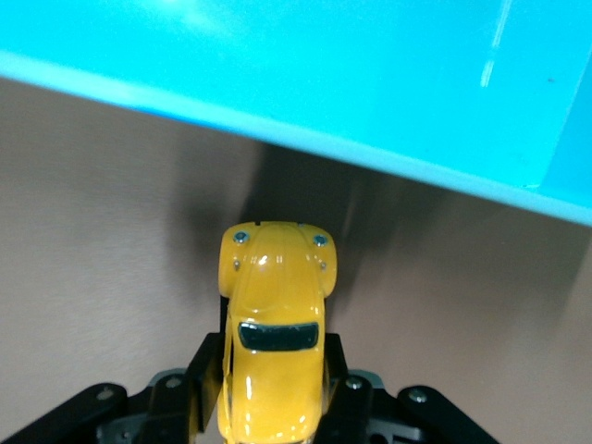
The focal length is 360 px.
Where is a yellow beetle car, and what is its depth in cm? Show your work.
Location: (278, 265)
Edge pixels: (224, 332), (323, 333)
Span in pixels = √((323 - 224)² + (333 - 332)²) = 99 px
Actual span ≈ 3.8 cm
Distance from the camera = focal length × actual span / span in pixels = 360 × 3.8 / 99 = 13.8 cm
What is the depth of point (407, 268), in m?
0.19
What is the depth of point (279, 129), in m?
0.16
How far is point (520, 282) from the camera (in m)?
0.20
